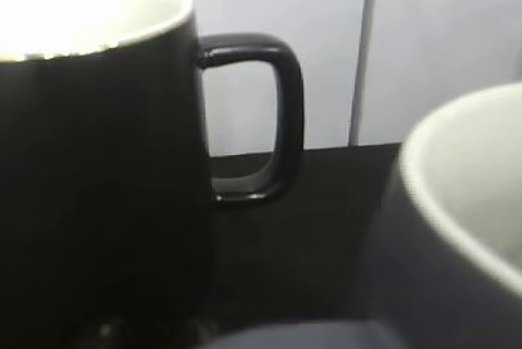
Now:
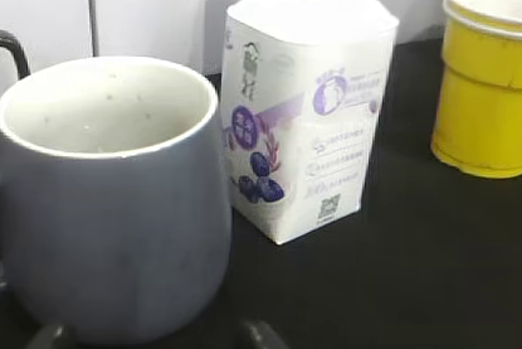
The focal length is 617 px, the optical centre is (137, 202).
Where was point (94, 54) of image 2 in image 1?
[357, 89]
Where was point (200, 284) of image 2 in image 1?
out of view
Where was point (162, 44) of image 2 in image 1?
[466, 79]
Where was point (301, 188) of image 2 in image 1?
out of view
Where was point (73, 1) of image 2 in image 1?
[342, 5]
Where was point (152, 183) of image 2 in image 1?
out of view
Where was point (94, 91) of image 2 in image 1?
out of view
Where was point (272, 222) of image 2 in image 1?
out of view
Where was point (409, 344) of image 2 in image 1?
out of view
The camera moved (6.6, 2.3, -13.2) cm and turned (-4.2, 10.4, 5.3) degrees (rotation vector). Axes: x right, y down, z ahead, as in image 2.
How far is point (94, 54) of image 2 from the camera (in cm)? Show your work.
Match in image 1: (357, 89)
Lens distortion: small
With the camera's turn undone = (357, 89) rotated by (4.2, -10.4, -5.3) degrees = (227, 33)
Disparity in x = 227 - 94 = 133 px
Pixels from centre = 227 - 137 = 90 px
Depth = (focal length * move right - pixels from centre * move ahead) / disparity = (617 * 6.6 - 90 * (-13.2)) / 133 = (4072.2 - (-1188)) / 133 = 5260.2 / 133 = 39.6 cm
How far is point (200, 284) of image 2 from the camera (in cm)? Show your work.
Match in image 1: out of view, so can't triangulate
Depth ≈ 21.9 cm
